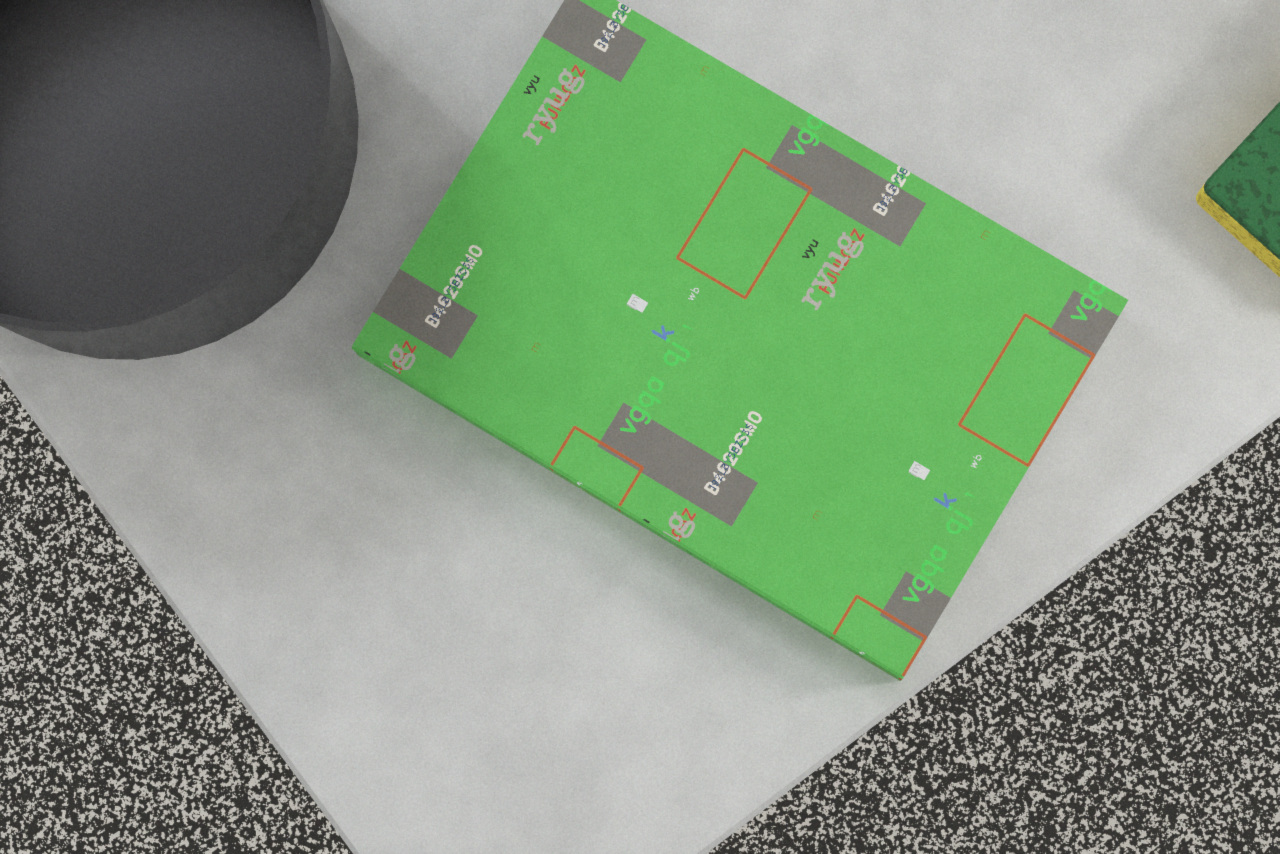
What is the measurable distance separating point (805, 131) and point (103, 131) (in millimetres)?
251

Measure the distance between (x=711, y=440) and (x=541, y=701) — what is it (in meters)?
0.110

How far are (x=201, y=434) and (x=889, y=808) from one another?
2.621 ft

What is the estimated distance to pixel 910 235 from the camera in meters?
1.161

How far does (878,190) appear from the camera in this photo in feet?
3.815

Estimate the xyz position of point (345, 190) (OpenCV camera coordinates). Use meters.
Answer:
(-0.104, -0.083, 1.184)

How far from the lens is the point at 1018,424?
1153 mm

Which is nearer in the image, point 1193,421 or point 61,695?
point 1193,421

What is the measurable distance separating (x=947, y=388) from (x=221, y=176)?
269mm

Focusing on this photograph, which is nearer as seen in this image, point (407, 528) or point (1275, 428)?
point (407, 528)

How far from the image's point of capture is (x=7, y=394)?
194.3 cm

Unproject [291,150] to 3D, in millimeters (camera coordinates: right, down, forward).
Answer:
(-124, -98, 1193)

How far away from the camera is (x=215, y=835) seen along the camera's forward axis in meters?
1.912

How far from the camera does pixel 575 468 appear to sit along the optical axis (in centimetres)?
115.7

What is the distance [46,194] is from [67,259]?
0.025 meters

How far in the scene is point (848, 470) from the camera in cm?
115.3

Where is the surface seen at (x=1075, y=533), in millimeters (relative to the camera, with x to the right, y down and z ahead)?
(152, 37, 1172)

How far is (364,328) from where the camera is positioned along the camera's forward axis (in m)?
1.165

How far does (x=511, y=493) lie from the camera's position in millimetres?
1181

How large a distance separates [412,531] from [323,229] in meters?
0.111
